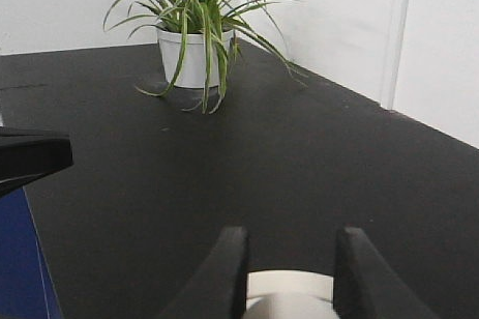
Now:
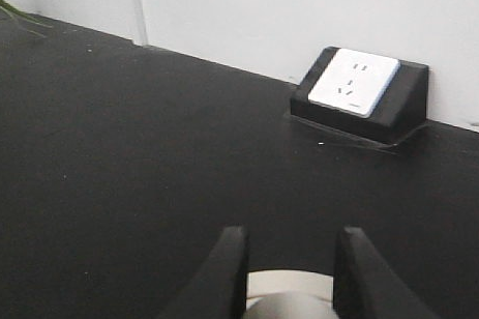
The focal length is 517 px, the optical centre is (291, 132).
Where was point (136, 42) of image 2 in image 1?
[382, 106]
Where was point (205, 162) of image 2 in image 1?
[478, 234]
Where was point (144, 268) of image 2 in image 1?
[460, 312]
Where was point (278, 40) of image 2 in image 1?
out of view
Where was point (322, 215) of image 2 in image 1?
out of view
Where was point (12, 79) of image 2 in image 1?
[296, 122]
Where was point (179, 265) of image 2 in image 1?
out of view
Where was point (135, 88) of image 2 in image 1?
[396, 151]
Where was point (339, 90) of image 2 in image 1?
out of view
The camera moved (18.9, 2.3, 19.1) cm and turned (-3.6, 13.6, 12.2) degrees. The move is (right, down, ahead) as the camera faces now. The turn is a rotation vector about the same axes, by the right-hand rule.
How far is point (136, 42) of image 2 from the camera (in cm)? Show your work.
Same point in image 1: (382, 106)
Lens distortion: small
With the camera's turn undone = (382, 106) rotated by (3.6, -13.6, -12.2) degrees = (248, 68)
Shift in x = 248 - 136 = 112 px
Pixels from centre = 248 - 291 = -43 px
Depth = (focal length * move right - pixels from centre * move ahead) / shift = (517 * 18.9 - (-43) * 19.1) / 112 = (9771.3 - (-821.3)) / 112 = 10592.6 / 112 = 94.6 cm
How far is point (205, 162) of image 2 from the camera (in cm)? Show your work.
Same point in image 1: (478, 234)
Lens distortion: small
With the camera's turn undone = (478, 234) rotated by (3.6, -13.6, -12.2) degrees = (360, 169)
Shift in x = 360 - 205 = 155 px
Pixels from centre = 360 - 291 = 69 px
Depth = (focal length * move right - pixels from centre * move ahead) / shift = (517 * 18.9 - 69 * 19.1) / 155 = (9771.3 - 1317.9) / 155 = 8453.4 / 155 = 54.5 cm
